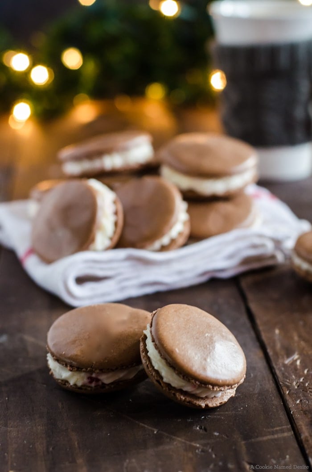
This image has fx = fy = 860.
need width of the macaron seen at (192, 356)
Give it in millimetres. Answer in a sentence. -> The physical width of the macaron seen at (192, 356) comes out to 47 millimetres.
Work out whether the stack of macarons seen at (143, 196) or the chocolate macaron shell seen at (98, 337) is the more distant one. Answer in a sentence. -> Comparing the stack of macarons seen at (143, 196) with the chocolate macaron shell seen at (98, 337), the object at greater depth is the stack of macarons.
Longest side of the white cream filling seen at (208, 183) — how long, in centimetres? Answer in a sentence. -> Judging from the image, the white cream filling seen at (208, 183) is about 5.1 centimetres long.
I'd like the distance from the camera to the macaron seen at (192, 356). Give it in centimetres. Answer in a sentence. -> Measured from the camera, the macaron seen at (192, 356) is 35.3 centimetres away.
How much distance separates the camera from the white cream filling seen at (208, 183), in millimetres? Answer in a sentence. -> The white cream filling seen at (208, 183) appears at a camera distance of 477 millimetres.
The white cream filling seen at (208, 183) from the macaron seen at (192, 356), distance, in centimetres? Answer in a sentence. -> The vector from the white cream filling seen at (208, 183) to the macaron seen at (192, 356) has a length of 14.7 centimetres.
